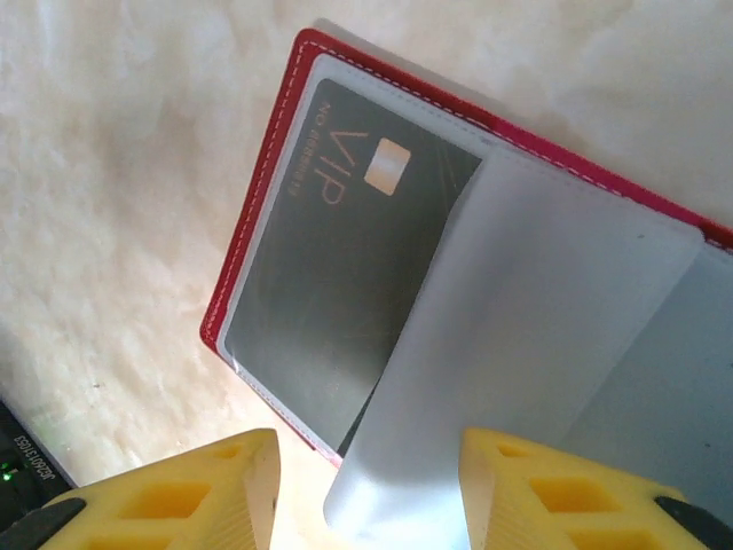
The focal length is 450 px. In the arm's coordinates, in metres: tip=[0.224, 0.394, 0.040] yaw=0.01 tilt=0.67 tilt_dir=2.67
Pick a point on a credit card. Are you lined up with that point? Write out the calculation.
Credit card: pixel (372, 183)
Where the gripper would land, going straight down: (391, 433)
Gap right in the picture ≈ -0.012 m
Gap up in the picture ≈ 0.055 m
Picture right, in the arm's axes = (cos(yaw), sin(yaw)) = (cos(0.01), sin(0.01)) = (1.000, 0.010)
Picture up, in the arm's axes = (-sin(yaw), cos(yaw)) = (-0.010, 1.000)
Move = gap right · picture right + gap up · picture up = -0.012 · (1.000, 0.010) + 0.055 · (-0.010, 1.000) = (-0.013, 0.055) m
Target = tip + move = (0.224, 0.394) + (-0.013, 0.055) = (0.211, 0.449) m
Length of the move = √((-0.013)² + 0.055²) = 0.057 m
Lined up (within 0.02 m)? 0.057 ≥ 0.02, so no
